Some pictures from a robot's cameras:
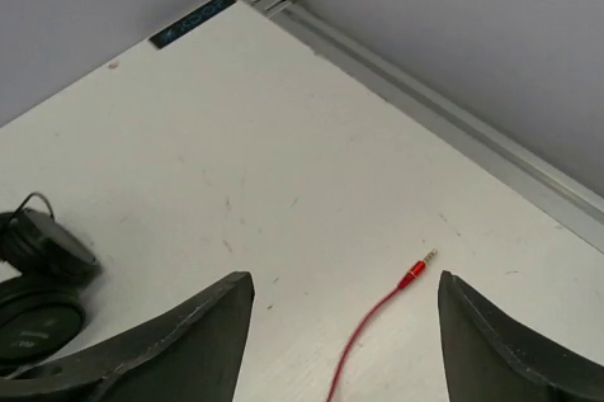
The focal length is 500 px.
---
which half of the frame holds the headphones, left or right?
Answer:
left
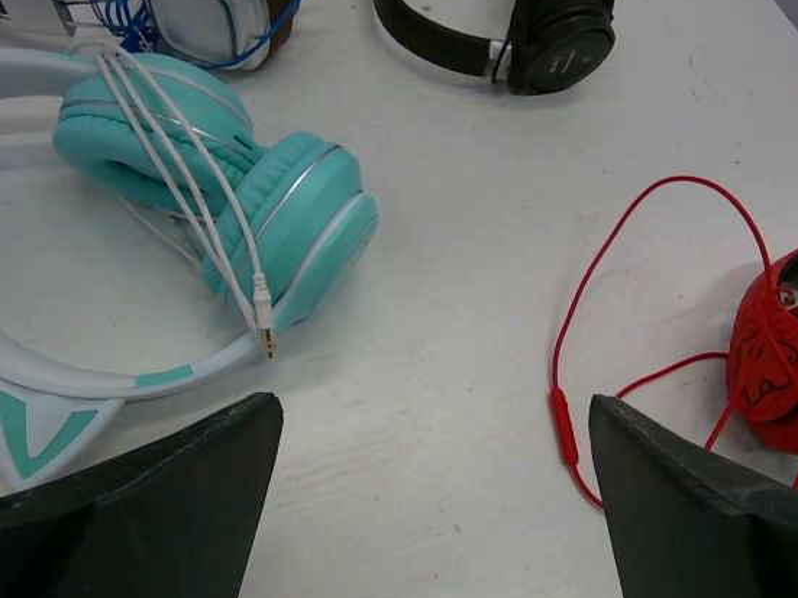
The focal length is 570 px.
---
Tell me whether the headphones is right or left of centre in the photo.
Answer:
right
